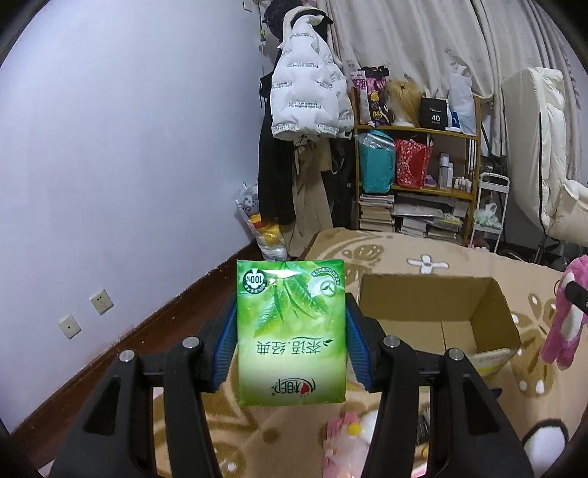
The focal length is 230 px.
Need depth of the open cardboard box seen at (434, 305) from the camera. 31.8 cm
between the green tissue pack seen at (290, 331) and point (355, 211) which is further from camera point (355, 211)
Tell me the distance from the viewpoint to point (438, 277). 29.1 cm
